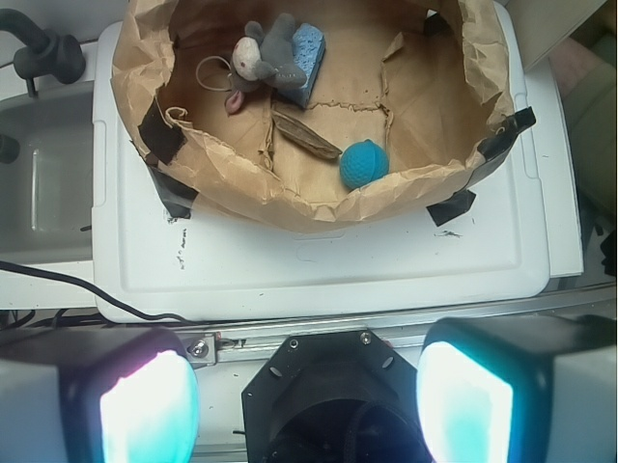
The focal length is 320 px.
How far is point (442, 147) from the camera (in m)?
0.279
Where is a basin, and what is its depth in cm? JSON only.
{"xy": [43, 183], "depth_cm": 34.6}
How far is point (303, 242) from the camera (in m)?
0.280
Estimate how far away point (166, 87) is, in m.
0.180
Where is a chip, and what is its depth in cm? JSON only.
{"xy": [306, 138], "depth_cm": 27.8}
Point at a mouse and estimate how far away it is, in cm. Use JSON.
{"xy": [263, 53], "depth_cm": 24.5}
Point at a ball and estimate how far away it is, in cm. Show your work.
Location: (364, 162)
Opposite edges: (340, 173), (385, 153)
Size in pixels = √((385 - 340)² + (173 - 153)²) = 49 px
Actual size ≈ 3.8 cm
Distance from the camera = focal length · actual size / size in pixels = 320 · 3.8 / 49 = 24.8 cm
